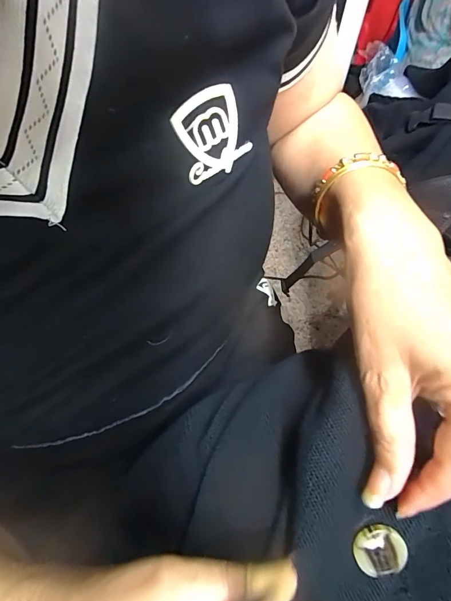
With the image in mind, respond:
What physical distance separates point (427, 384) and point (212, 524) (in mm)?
148

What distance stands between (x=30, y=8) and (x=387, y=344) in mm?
177

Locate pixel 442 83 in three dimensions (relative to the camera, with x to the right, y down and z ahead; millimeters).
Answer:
(347, -347, 561)

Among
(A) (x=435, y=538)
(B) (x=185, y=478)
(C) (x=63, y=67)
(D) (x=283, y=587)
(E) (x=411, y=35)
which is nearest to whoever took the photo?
(C) (x=63, y=67)

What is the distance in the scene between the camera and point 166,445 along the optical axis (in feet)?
0.858

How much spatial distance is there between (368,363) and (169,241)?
0.113 metres

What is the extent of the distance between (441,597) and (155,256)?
0.238 metres

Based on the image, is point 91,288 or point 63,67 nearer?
point 63,67

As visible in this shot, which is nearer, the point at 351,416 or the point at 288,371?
the point at 351,416

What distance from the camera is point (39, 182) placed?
13.5 cm

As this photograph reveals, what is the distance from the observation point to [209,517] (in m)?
0.212

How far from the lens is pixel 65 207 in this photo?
0.482 feet

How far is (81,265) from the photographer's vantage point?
0.512 feet

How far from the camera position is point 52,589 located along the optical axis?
0.160 meters

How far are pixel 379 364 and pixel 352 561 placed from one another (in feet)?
0.368

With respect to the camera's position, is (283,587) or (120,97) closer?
(120,97)

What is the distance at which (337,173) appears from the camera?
233mm

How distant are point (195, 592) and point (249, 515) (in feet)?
0.199

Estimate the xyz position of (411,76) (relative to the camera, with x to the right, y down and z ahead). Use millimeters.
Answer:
(344, -413, 648)

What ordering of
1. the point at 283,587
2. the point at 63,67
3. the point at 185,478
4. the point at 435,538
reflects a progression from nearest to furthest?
the point at 63,67 < the point at 283,587 < the point at 435,538 < the point at 185,478

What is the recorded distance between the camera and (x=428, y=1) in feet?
3.282

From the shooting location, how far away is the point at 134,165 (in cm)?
15.4

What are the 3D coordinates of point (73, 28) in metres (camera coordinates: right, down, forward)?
(-0.049, -0.088, 0.113)
